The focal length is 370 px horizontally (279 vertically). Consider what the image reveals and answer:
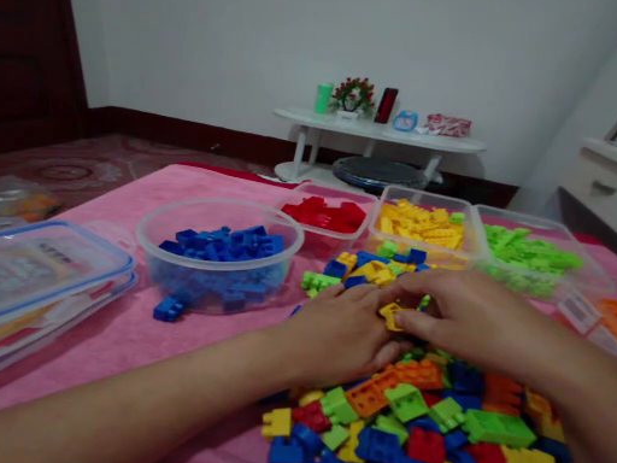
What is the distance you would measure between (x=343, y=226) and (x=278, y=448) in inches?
12.79

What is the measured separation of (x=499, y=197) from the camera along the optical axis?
1909 millimetres

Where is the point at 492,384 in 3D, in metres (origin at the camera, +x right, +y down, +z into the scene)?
(0.132, 0.146, 0.268)

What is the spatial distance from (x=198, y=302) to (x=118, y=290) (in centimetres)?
7.7

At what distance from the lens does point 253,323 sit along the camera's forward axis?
0.341m

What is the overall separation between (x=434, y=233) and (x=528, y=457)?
0.363 meters

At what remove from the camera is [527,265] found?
19.21 inches

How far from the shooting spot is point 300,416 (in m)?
0.246

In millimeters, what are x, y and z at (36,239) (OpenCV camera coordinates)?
(-274, 10, 370)

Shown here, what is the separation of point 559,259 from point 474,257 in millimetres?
137

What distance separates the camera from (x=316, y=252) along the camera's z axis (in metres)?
0.462

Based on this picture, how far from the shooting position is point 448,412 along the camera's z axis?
0.807 ft

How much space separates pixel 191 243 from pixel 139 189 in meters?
0.250

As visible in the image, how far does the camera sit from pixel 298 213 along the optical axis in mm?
485

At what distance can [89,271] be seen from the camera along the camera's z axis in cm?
33.3

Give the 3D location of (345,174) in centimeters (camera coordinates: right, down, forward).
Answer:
(11.8, -24.8, 120.2)

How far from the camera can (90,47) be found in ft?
6.891
